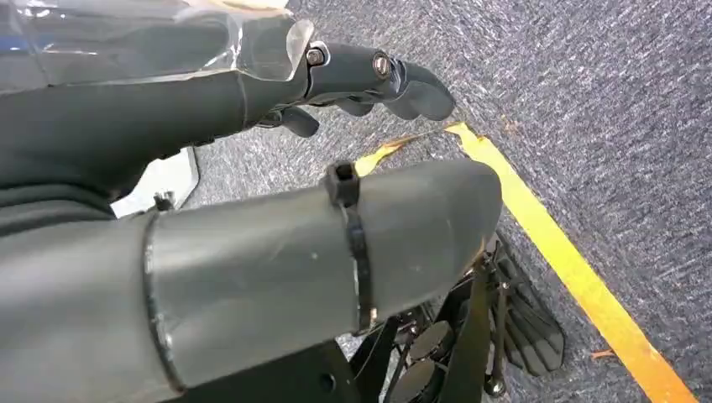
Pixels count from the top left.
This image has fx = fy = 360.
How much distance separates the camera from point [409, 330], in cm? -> 62.2
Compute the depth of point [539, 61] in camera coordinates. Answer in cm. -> 56.1
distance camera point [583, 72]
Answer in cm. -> 51.9
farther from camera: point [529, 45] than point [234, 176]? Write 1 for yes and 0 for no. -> 0
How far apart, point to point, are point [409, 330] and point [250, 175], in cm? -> 69.4
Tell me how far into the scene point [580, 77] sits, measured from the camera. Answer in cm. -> 52.1
